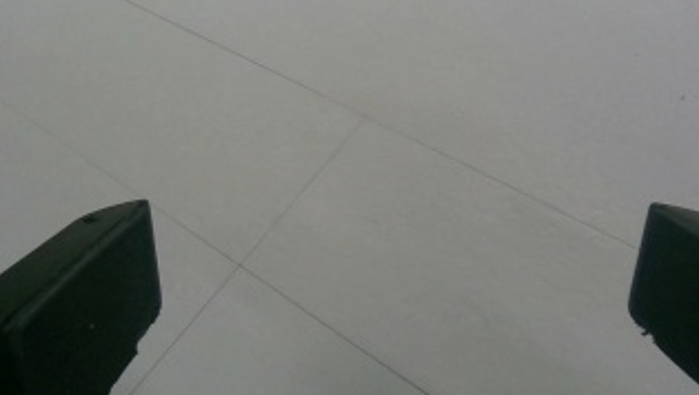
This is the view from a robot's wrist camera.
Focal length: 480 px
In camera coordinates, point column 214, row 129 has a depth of 236mm.
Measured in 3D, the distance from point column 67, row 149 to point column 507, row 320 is 216mm.
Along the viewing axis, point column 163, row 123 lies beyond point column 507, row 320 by 60mm.
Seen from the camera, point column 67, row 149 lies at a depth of 235mm.
